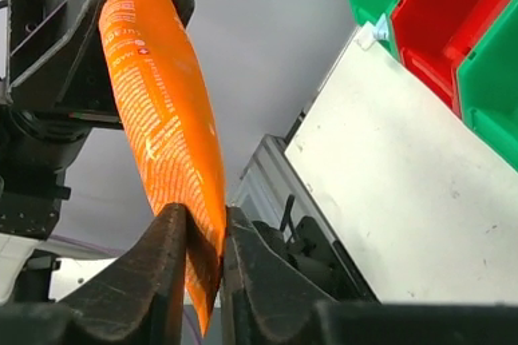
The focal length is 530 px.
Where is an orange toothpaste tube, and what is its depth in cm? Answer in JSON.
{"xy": [154, 71], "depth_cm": 16.5}
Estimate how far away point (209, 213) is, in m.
0.132
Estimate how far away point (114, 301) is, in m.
0.079
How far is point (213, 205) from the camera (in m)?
0.133
